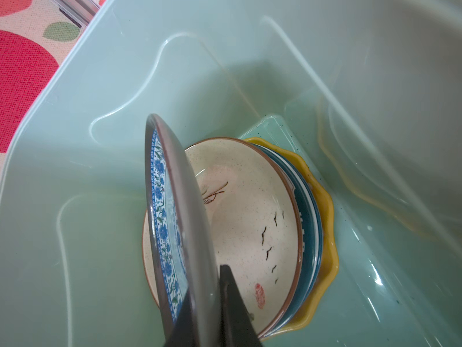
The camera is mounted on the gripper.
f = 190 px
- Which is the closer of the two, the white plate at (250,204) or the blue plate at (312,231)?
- The blue plate
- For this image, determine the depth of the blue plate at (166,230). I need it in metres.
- 0.168 m
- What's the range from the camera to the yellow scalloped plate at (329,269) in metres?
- 0.165 m
